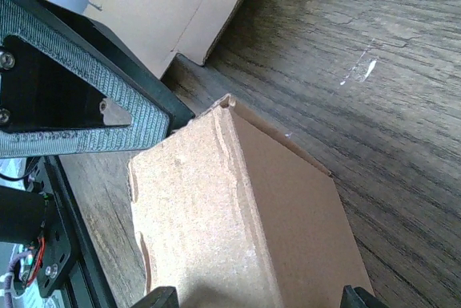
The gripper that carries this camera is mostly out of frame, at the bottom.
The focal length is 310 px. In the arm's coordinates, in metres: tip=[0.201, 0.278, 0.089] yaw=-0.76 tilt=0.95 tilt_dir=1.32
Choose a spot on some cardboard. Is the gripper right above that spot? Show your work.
Cardboard: pixel (241, 222)
Going straight down, the gripper lands at: (259, 305)
Error right in the image ≈ 0.002 m
Error up in the image ≈ 0.023 m
Image right, in the arm's axes = (cos(yaw), sin(yaw)) = (cos(-0.76), sin(-0.76)) = (0.725, -0.689)
Image up, in the arm's axes = (-sin(yaw), cos(yaw)) = (0.689, 0.725)
Move = error right × image right + error up × image up = 0.002 × (0.725, -0.689) + 0.023 × (0.689, 0.725) = (0.017, 0.015) m
Target = tip + move = (0.201, 0.278) + (0.017, 0.015) = (0.218, 0.293) m
Distance to move = √(0.017² + 0.015²) = 0.023 m
Lined up (within 0.02 m)? 0.023 ≥ 0.02, so no
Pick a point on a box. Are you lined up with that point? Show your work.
Box: pixel (157, 30)
Going straight down, the gripper lands at: (259, 305)
Error right in the image ≈ -0.188 m
Error up in the image ≈ 0.296 m
Image right, in the arm's axes = (cos(yaw), sin(yaw)) = (cos(-0.76), sin(-0.76)) = (0.725, -0.689)
Image up, in the arm's axes = (-sin(yaw), cos(yaw)) = (0.689, 0.725)
Move = error right × image right + error up × image up = -0.188 × (0.725, -0.689) + 0.296 × (0.689, 0.725) = (0.068, 0.344) m
Target = tip + move = (0.201, 0.278) + (0.068, 0.344) = (0.269, 0.622) m
Distance to move = √(0.068² + 0.344²) = 0.351 m
Lined up (within 0.02 m)? 0.351 ≥ 0.02, so no
